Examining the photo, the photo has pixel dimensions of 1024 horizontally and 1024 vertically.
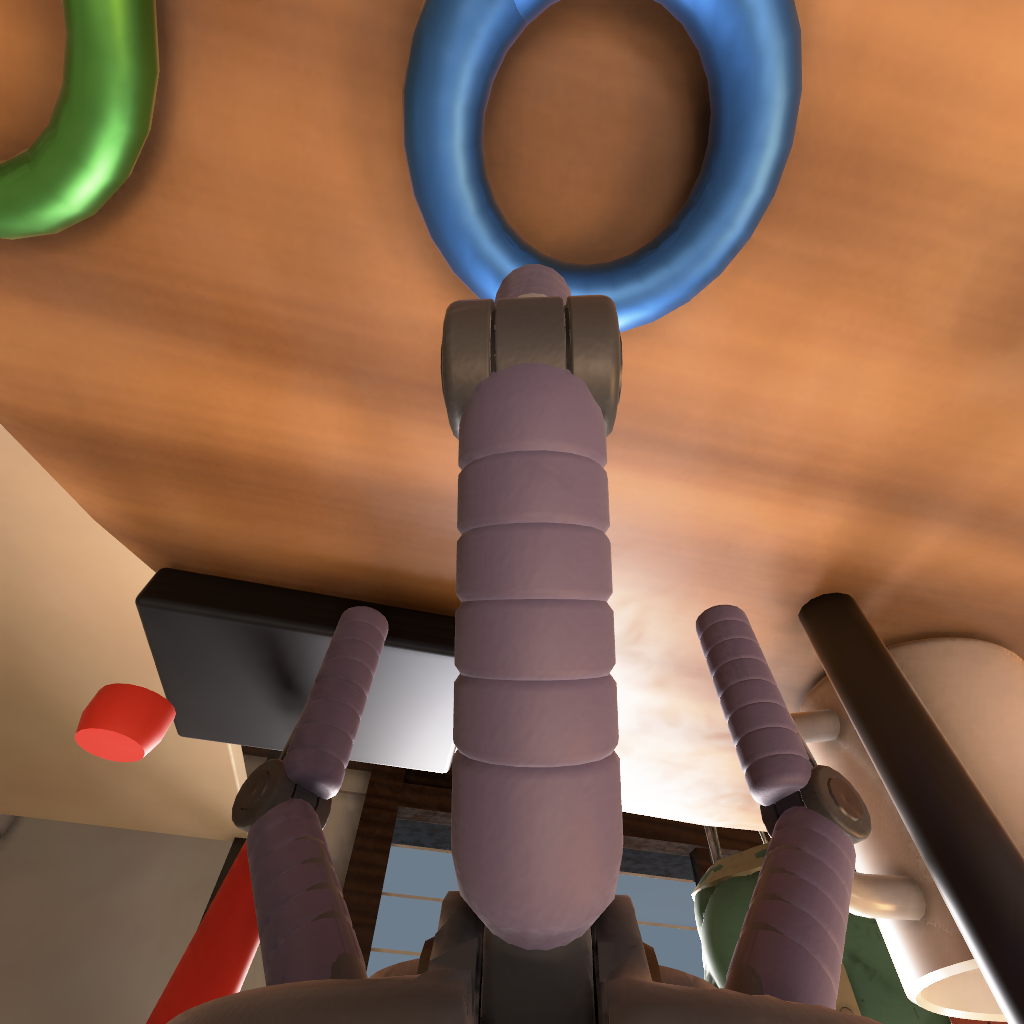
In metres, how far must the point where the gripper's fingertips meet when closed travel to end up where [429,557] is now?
0.062

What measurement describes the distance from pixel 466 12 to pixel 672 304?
6.3 centimetres

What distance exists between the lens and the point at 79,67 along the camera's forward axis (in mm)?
94

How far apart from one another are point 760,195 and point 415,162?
6.7 cm

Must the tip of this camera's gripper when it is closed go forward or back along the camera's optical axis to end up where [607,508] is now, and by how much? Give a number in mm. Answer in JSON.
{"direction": "back", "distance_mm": 87}

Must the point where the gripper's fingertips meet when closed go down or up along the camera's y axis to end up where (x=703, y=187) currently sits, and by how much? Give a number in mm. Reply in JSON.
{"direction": "up", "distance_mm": 71}

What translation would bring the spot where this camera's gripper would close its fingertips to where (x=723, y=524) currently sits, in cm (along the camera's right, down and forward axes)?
(6.2, -0.3, 3.7)

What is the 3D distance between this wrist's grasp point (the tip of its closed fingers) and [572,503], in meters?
0.091

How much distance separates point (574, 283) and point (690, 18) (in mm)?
46

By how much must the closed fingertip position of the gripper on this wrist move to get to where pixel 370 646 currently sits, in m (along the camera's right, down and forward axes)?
(-0.044, 0.029, 0.007)

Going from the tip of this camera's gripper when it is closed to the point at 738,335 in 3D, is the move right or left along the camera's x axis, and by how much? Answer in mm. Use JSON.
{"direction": "right", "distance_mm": 51}

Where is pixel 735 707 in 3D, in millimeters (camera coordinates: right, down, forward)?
(52, 45, 122)

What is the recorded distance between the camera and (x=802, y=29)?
0.322 ft

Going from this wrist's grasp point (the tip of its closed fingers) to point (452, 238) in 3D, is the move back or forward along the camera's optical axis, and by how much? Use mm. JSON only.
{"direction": "back", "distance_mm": 25}

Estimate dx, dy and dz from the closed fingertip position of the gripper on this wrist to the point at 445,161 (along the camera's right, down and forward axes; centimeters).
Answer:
(-1.9, -7.3, -3.3)

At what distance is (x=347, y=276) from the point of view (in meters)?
0.127

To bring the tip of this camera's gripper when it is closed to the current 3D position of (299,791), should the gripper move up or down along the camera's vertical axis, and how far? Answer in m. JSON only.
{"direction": "down", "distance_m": 0.053}

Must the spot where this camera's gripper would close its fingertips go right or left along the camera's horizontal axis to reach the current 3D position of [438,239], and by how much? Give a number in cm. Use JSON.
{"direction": "left", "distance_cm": 2.2}

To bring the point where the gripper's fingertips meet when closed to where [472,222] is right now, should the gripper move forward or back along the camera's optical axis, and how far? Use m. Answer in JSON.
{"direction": "back", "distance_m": 0.027}

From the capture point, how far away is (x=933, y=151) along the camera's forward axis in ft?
0.356
